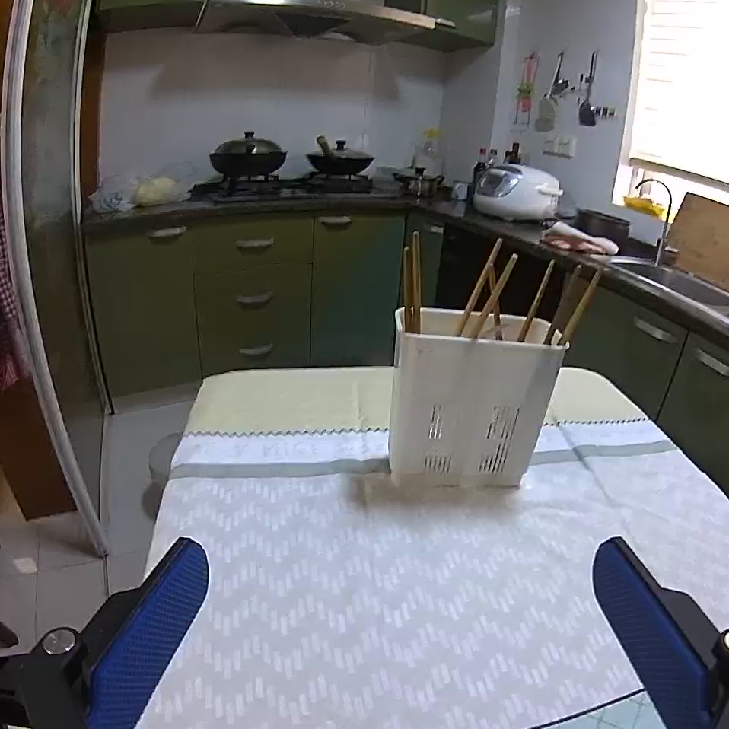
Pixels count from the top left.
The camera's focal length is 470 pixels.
the white holder distance from viewpoint	39.4 cm
tabletop (x, y)	403,622
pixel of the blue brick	can't see any blue brick
